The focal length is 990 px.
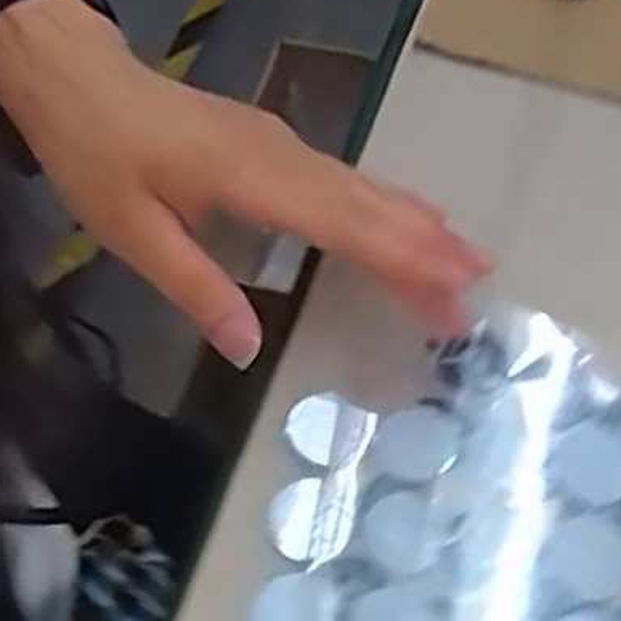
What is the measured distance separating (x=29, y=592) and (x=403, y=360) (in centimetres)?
16.0

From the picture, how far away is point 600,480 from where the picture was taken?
0.980 feet

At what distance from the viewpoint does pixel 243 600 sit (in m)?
0.283

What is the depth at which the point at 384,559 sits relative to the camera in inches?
11.39

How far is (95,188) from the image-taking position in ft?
0.932

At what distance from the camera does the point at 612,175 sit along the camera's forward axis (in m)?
0.454

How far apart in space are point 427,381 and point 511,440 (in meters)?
0.033

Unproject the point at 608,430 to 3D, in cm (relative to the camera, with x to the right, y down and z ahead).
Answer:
(9.4, 3.8, 30.7)

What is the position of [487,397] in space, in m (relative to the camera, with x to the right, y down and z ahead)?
(0.057, 0.028, 0.316)

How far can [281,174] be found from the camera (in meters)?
0.287

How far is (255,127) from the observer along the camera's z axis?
0.301 metres

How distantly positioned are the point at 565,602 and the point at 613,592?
1.4cm

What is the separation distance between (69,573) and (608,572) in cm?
20.6

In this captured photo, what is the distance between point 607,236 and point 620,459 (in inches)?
8.12

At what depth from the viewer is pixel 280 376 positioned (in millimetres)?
321

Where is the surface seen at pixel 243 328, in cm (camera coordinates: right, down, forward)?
(-1.9, 0.5, 28.4)

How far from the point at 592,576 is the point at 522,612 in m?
0.024

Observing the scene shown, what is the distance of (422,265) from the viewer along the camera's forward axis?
278mm
